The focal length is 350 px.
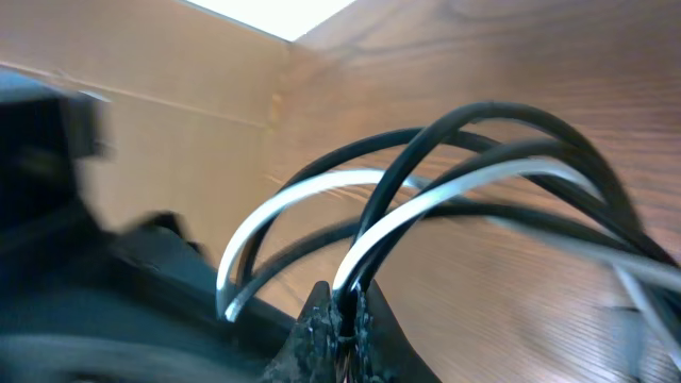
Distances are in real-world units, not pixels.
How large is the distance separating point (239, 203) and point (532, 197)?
686 mm

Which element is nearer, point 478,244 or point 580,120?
point 580,120

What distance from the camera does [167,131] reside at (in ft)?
2.44

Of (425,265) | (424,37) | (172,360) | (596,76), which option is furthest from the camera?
(424,37)

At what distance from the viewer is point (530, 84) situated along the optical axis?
0.31m

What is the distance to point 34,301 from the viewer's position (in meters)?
0.10

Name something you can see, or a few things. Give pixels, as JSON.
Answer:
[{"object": "white cable", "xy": [447, 197]}]

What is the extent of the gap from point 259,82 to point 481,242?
67.2cm

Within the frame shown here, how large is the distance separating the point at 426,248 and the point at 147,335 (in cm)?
33.4

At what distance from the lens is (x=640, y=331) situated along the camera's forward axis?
0.733 feet

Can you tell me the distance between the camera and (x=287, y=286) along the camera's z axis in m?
0.66

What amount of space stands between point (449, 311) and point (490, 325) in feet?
0.15

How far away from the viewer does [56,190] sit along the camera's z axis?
11.0 cm

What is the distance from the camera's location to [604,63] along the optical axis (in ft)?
0.86

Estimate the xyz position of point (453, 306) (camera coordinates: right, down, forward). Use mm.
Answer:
(117, 117, 345)

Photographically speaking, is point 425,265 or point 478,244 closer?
point 478,244

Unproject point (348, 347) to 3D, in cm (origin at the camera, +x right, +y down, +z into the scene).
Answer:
(0.2, 3.1, 6.9)

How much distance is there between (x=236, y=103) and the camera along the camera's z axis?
0.81 meters
